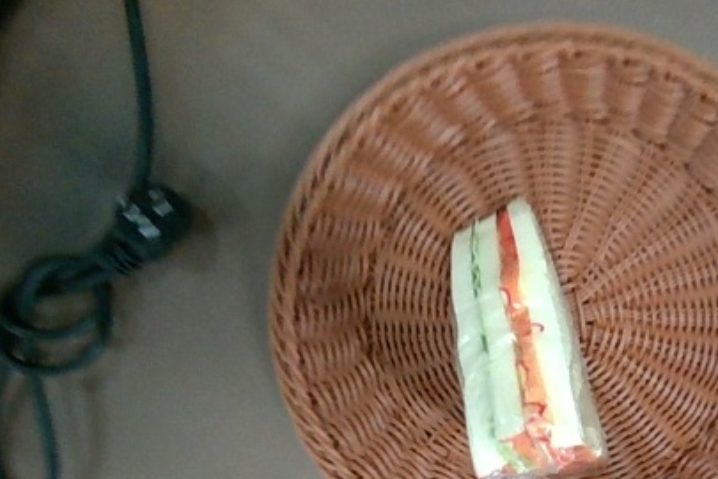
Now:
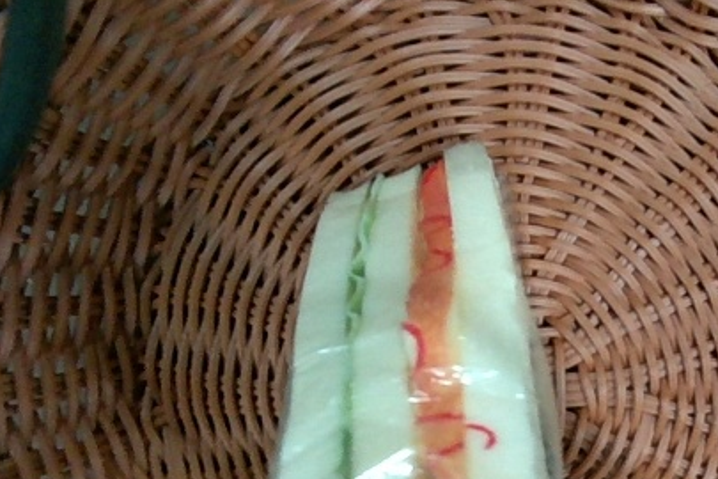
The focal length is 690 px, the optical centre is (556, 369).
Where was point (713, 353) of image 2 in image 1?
[655, 283]
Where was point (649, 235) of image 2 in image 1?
[613, 228]
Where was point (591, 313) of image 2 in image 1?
[590, 272]
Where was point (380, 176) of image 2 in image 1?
[476, 221]
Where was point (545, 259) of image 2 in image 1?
[563, 249]
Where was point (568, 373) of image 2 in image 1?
[583, 304]
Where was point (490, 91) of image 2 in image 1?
[523, 170]
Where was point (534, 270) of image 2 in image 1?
[558, 255]
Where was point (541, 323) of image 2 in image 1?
[566, 281]
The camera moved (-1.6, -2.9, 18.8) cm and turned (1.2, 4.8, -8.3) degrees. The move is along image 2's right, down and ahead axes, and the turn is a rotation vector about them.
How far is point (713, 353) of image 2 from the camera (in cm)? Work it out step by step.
Same point in image 1: (655, 283)
Lens distortion: small
Without the rotation = (655, 283) rotated by (-1.2, -4.8, 8.3) degrees = (607, 309)
Shift in x = 607 − 713 = -106 px
Pixels from centre = 607 − 556 = 51 px
Depth = (focal length × move right − pixels from centre × move ahead) ÷ shift = (690 × (-1.6) − 51 × 18.8) ÷ (-106) = (-1104 − 958.8) ÷ (-106) = -2062.8 ÷ (-106) = 19.5 cm
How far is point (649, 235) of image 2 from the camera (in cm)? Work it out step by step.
Same point in image 1: (613, 228)
Lens distortion: small
Without the rotation = (613, 228) rotated by (-1.2, -4.8, 8.3) degrees = (574, 249)
Shift in x = 574 − 649 = -75 px
Pixels from centre = 574 − 556 = 18 px
Depth = (focal length × move right − pixels from centre × move ahead) ÷ shift = (690 × (-1.6) − 18 × 18.8) ÷ (-75) = (-1104 − 338.4) ÷ (-75) = -1442.4 ÷ (-75) = 19.2 cm
